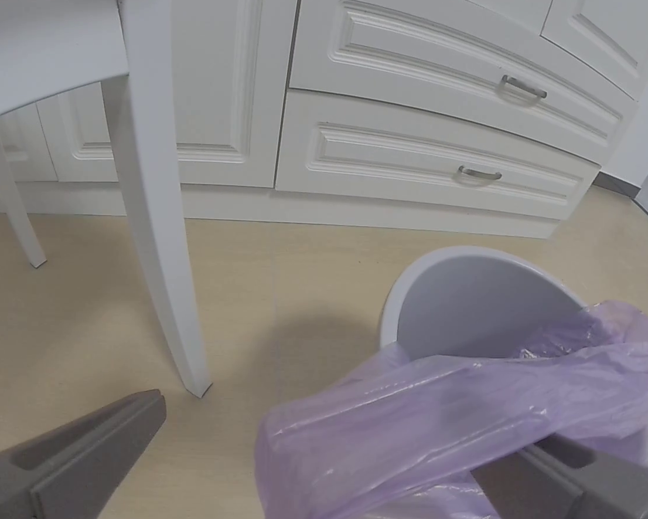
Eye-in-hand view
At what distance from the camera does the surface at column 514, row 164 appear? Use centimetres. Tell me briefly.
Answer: Depth: 56.5 centimeters.
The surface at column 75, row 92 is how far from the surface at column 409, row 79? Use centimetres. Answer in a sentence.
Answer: I get 50.8 centimeters.
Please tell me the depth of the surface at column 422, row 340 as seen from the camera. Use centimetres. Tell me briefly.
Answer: 28.9 centimeters.
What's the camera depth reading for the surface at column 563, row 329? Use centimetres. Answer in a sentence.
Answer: It's about 23.5 centimeters away.
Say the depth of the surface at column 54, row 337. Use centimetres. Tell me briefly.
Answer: Estimated at 32.2 centimeters.
